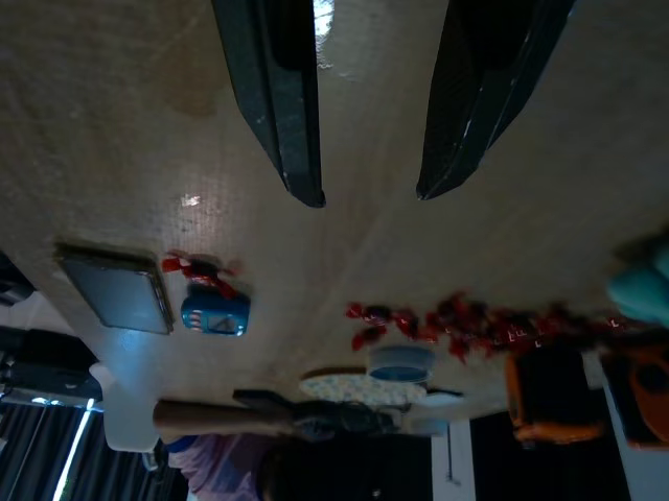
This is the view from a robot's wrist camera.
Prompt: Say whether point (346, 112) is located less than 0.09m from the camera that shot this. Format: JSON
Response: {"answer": false}

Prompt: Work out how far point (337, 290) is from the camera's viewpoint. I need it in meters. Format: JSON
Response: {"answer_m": 0.343}

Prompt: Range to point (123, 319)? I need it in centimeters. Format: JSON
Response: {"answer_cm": 41.3}

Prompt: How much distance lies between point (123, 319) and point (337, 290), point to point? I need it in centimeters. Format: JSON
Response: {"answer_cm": 22.4}

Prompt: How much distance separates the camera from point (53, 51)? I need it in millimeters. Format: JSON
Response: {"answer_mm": 165}

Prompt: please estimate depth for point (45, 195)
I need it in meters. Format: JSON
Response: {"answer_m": 0.253}

